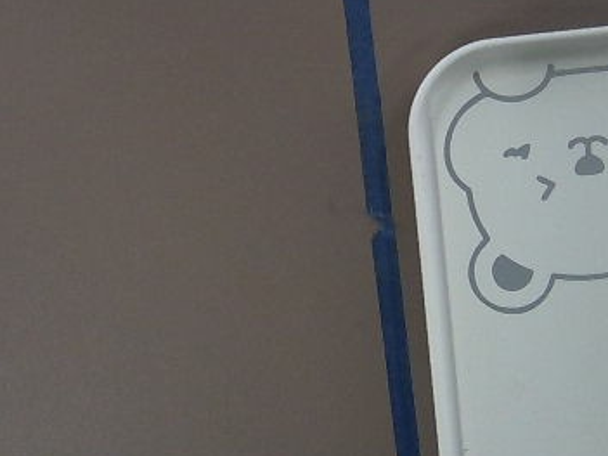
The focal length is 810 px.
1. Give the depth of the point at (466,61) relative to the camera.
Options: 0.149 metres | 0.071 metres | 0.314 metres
0.314 metres
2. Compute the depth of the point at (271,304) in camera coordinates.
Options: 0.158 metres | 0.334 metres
0.334 metres
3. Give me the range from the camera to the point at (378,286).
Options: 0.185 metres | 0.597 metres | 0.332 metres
0.332 metres
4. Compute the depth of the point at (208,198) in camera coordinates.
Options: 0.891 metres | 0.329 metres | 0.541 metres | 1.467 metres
0.329 metres
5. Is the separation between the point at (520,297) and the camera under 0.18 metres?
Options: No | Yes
No
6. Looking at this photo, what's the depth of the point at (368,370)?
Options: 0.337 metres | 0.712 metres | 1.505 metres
0.337 metres
